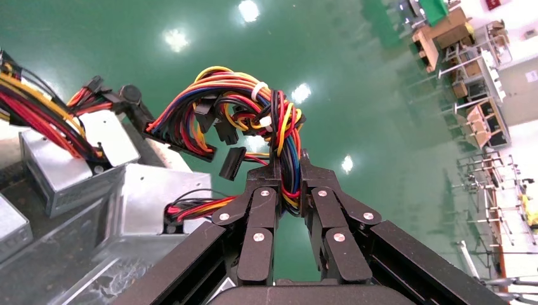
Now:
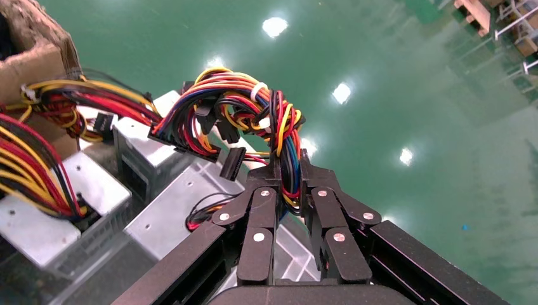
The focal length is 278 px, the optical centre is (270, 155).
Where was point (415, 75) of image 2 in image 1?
[367, 94]
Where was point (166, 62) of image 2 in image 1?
[120, 26]
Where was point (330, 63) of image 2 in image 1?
[292, 66]
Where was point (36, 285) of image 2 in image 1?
out of view
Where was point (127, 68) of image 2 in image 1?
[72, 22]
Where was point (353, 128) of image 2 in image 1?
[302, 134]
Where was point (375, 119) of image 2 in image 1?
[323, 129]
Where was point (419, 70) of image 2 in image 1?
[371, 90]
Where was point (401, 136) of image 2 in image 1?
[344, 148]
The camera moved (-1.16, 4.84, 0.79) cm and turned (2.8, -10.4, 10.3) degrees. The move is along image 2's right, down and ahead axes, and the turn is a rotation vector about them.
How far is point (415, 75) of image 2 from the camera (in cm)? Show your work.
Same point in image 1: (367, 94)
Lens distortion: small
With the camera's turn undone = (367, 94) rotated by (-2.8, 10.4, -10.3) degrees = (414, 82)
Shift in y = 82 - 75 = 7 px, too small to triangulate
Depth ≈ 208.9 cm
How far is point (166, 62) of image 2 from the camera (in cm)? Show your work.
Same point in image 1: (120, 26)
Lens distortion: small
With the camera's turn undone = (120, 26) rotated by (-2.8, 10.4, -10.3) degrees = (165, 73)
Shift in y = 73 - 62 = 11 px
Pixels from centre = 73 - 155 = -82 px
Depth = (focal length · move down - pixels from centre · move ahead) / shift = (278 · 4.84 - (-82) · 0.79) / 11 = (1345.52 - (-64.78)) / 11 = 1410.3 / 11 = 128.2 cm
